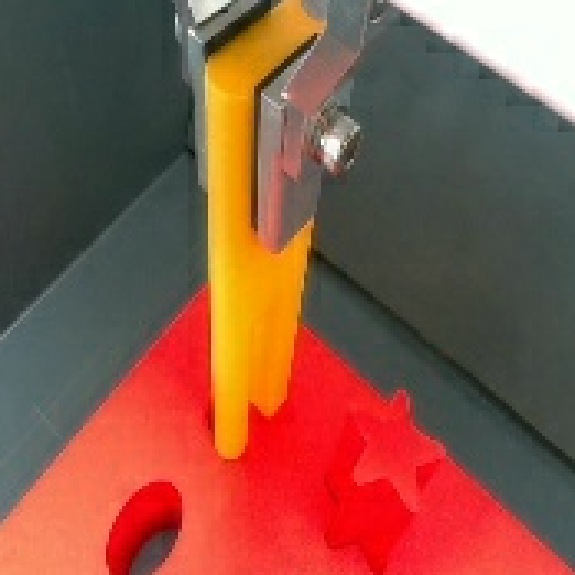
Q1. The point at (74, 484) and the point at (434, 147): which one is nearer to the camera?
A1. The point at (74, 484).

Q2. Identify whichever of the point at (31, 34) and the point at (90, 500) lies farther from the camera.
A2. The point at (31, 34).

Q3. please estimate depth for the point at (77, 120)
Answer in mm. Roughly is fine.
A3. 308 millimeters.

Q4. Based on this photo, what's the distance between the point at (74, 484) and the point at (454, 232)? Answer in mm. Roughly is fine.
A4. 232 millimeters.

Q5. For this image, is the point at (348, 556) less than 96 millimeters away from the camera?
A5. No.

Q6. distance from camera to the point at (454, 232)? Answer in mm. Roughly is fine.
A6. 315 millimeters.

Q7. What is the Euclidean distance between the point at (90, 500) and the point at (31, 34)? Answer in mm. Roughly is fine.
A7. 190 millimeters.

Q8. Distance between the point at (434, 147) and the point at (348, 556) please
Answer in mm. Roughly is fine.
A8. 187 millimeters.

